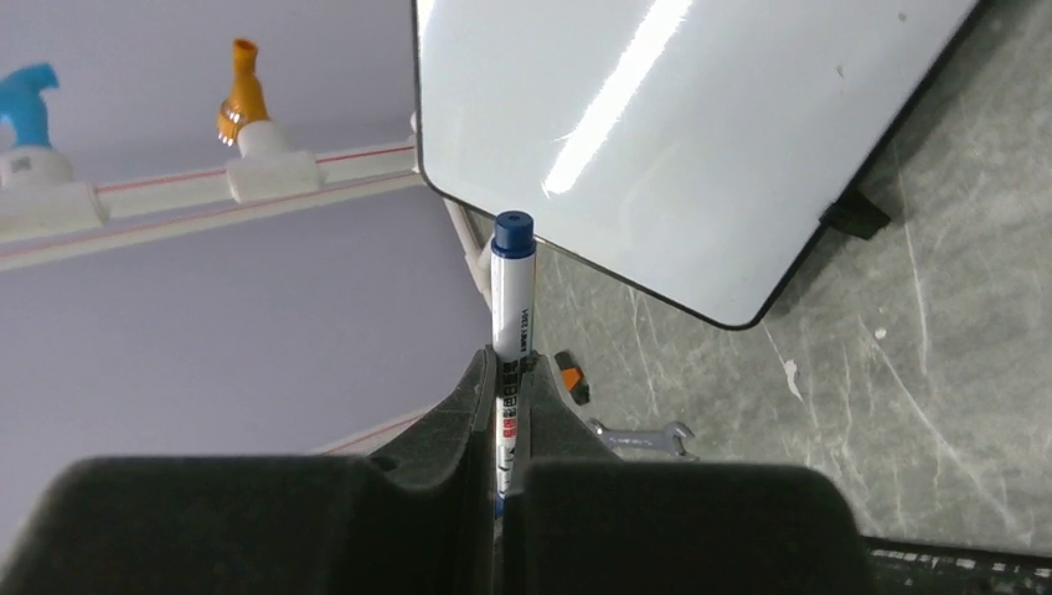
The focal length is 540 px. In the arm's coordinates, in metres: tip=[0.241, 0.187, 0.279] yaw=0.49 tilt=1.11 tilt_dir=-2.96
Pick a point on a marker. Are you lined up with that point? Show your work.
Marker: pixel (512, 247)
Spot straight below the gripper: (1031, 188)
Offset right in the picture ≈ 0.003 m
Offset up in the picture ≈ 0.038 m (measured in the arm's xy plane; from this camera angle, the point appears below the landing spot)
Picture right, in the arm's axes = (cos(yaw), sin(yaw)) = (cos(0.49), sin(0.49)) = (0.882, 0.471)
Picture up, in the arm's axes = (-sin(yaw), cos(yaw)) = (-0.471, 0.882)
Move = offset right * picture right + offset up * picture up = 0.003 * (0.882, 0.471) + 0.038 * (-0.471, 0.882) = (-0.015, 0.035) m
Goal = tip + move = (0.241, 0.187) + (-0.015, 0.035) = (0.226, 0.222) m
Distance to move = sqrt((-0.015)^2 + 0.035^2) = 0.038 m
Lined up (within 0.02 m)? 0.038 >= 0.02, so no
